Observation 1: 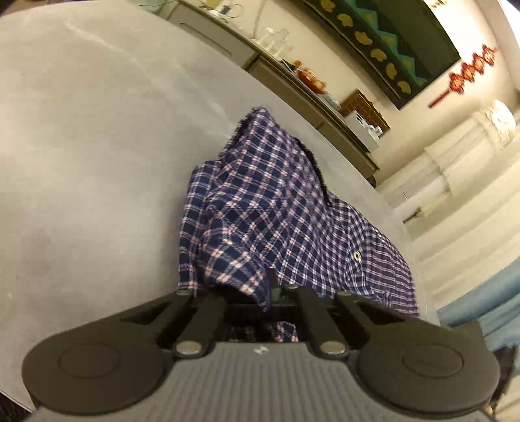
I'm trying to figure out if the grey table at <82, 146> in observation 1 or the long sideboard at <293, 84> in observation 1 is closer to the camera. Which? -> the grey table
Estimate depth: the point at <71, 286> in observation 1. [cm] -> 9.2 centimeters
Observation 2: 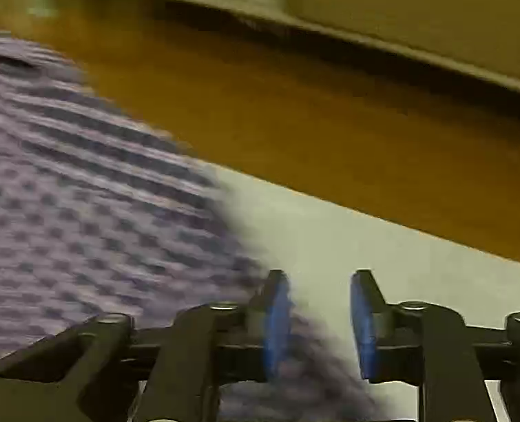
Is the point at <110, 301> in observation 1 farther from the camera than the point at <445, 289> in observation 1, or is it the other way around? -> the point at <445, 289> in observation 1
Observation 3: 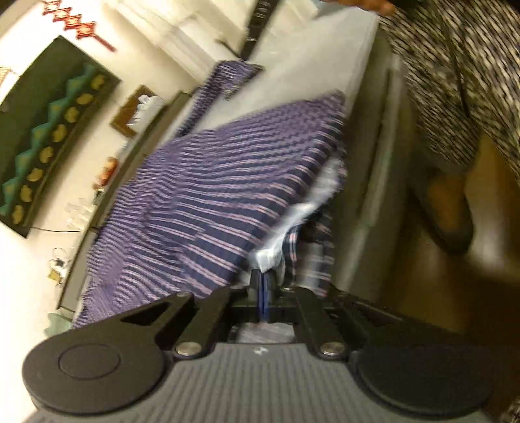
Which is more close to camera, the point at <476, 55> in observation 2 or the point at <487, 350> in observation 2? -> the point at <487, 350> in observation 2
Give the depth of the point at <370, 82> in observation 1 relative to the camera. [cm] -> 143.6 centimeters
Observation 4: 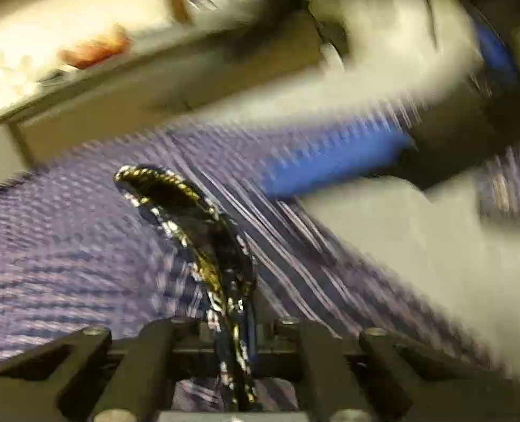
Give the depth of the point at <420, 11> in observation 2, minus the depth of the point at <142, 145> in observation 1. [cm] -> 77.9 centimeters
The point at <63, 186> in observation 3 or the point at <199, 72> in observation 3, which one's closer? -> the point at <63, 186> in observation 3
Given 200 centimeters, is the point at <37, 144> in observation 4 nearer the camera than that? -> yes
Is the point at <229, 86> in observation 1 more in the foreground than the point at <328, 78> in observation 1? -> yes
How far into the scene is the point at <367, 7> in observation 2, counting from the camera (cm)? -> 100.0 centimeters
